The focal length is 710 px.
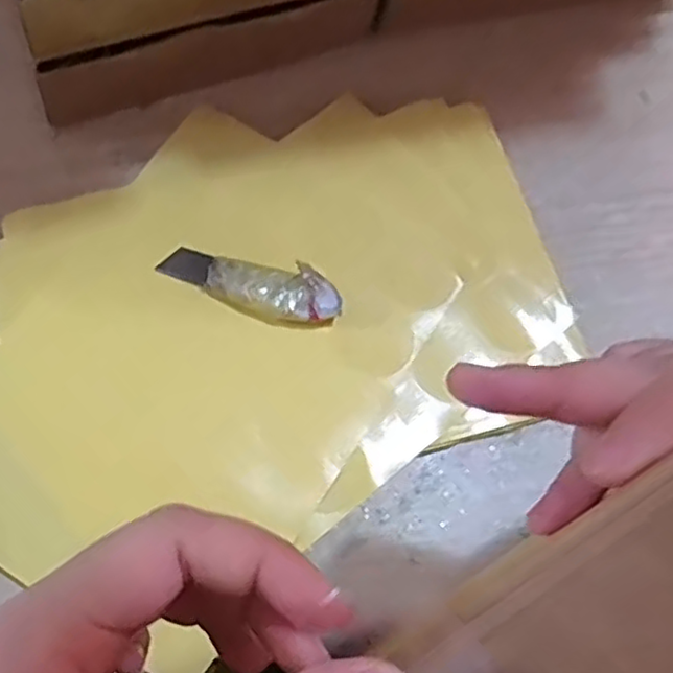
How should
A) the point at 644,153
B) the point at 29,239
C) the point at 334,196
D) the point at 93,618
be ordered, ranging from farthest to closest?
the point at 644,153 > the point at 334,196 > the point at 29,239 > the point at 93,618

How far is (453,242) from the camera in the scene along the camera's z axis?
428mm

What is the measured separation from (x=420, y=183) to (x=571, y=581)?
1.035 ft

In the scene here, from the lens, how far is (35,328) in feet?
1.200

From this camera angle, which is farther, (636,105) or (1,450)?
(636,105)

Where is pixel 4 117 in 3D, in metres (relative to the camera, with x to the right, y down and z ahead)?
(-0.198, -0.128, 0.418)

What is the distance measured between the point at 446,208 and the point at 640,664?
1.053 ft

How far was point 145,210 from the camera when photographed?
0.403 metres

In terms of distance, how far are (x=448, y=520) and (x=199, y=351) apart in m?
0.160

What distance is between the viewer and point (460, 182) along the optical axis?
43.9 cm

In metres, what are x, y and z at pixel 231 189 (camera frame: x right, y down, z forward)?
(-0.062, -0.080, 0.415)

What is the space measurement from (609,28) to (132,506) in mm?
404

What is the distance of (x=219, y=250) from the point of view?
0.399m

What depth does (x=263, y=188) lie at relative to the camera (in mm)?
418

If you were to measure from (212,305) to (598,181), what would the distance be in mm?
241

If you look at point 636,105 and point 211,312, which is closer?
point 211,312

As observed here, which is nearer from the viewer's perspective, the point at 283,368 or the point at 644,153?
the point at 283,368

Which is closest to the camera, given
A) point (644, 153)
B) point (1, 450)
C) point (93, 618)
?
point (93, 618)

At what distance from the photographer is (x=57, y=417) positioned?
13.76 inches

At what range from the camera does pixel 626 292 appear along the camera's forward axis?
1.463ft

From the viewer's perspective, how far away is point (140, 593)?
13.8 cm

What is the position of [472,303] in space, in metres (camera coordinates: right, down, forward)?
(0.071, -0.014, 0.416)

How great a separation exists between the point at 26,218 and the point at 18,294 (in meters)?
0.046
